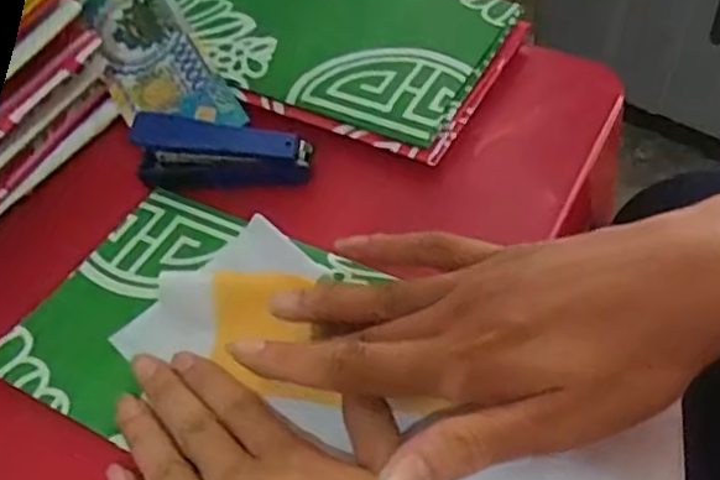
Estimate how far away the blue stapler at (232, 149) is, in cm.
39.0
